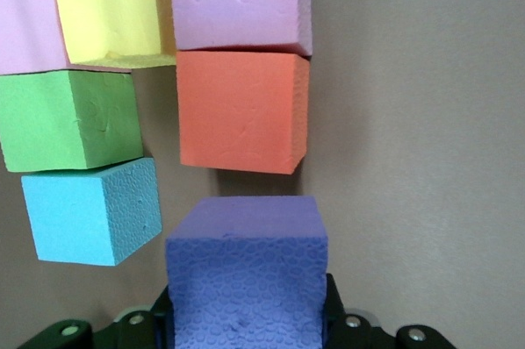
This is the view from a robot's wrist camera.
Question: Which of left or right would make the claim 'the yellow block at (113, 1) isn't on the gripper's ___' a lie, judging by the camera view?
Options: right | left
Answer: left

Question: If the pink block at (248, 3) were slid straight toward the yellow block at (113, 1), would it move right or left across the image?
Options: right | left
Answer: left

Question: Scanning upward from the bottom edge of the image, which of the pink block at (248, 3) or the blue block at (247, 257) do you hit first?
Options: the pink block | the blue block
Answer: the blue block

